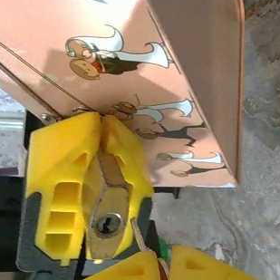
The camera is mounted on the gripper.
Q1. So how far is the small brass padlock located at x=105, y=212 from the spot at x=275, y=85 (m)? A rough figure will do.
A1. approximately 0.20 m

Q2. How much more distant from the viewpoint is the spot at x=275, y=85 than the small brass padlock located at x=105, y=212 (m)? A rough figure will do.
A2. approximately 0.15 m

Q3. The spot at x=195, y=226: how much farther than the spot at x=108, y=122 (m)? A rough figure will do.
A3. approximately 0.28 m

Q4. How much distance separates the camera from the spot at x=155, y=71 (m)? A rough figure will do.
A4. approximately 0.13 m

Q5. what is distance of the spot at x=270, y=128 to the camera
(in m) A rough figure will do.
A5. approximately 0.27 m

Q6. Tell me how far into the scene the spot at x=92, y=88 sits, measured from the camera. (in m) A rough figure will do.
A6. approximately 0.14 m

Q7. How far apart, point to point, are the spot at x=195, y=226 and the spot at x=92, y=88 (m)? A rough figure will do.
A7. approximately 0.32 m

